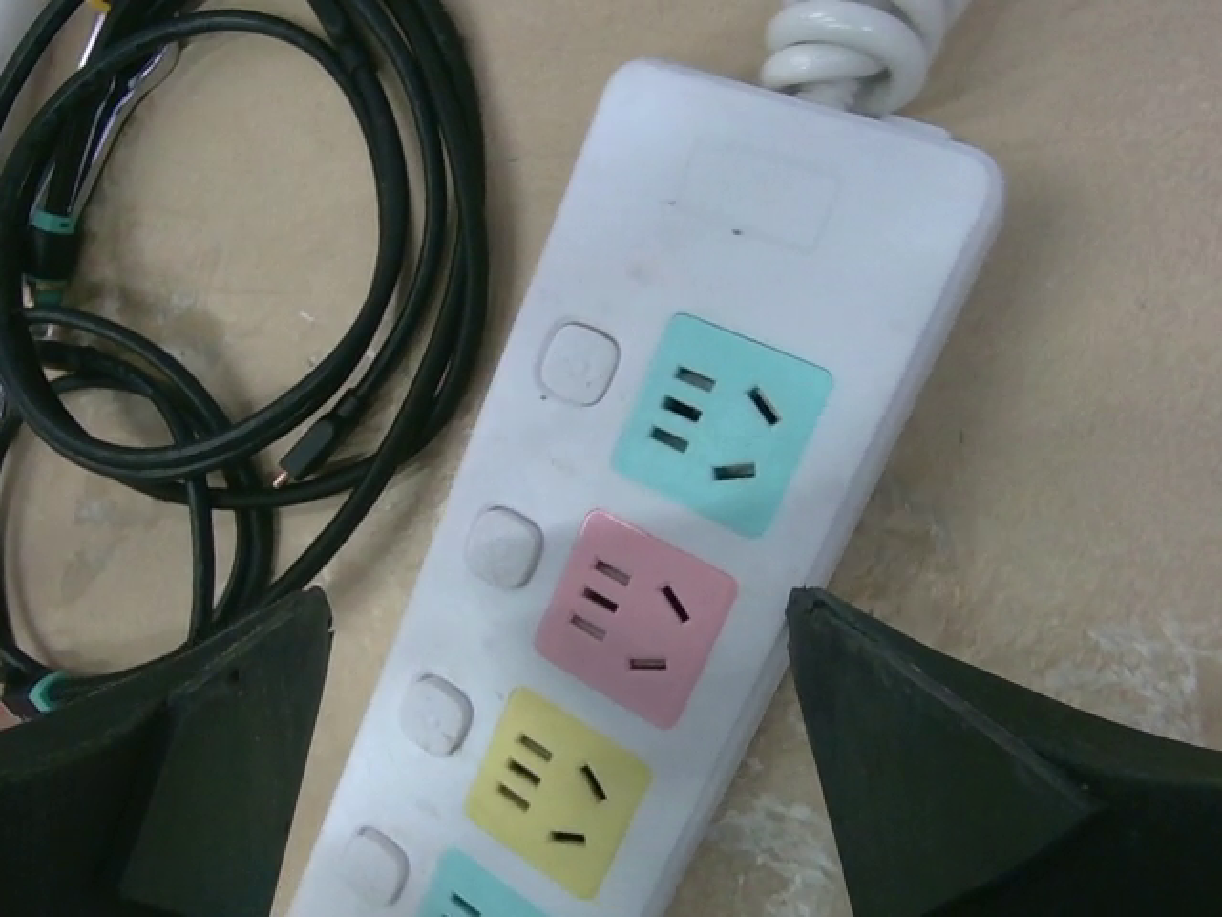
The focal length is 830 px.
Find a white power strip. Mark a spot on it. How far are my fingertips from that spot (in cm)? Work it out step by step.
Where the fingertips would meet: pixel (558, 617), depth ≈ 14.8 cm
White power strip: pixel (776, 228), depth ≈ 14.5 cm
Ahead = object depth - fingertip depth = 14.5 - 14.8 = -0.3 cm
Right of the fingertips ≈ 3.8 cm
Down from the fingertips ≈ -6.9 cm
Total distance = √(ahead² + right² + down²) = √((-0.3)² + 3.8² + (-6.9)²) = 7.9 cm
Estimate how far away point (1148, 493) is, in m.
0.154
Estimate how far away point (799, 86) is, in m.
0.153
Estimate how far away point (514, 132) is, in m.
0.207
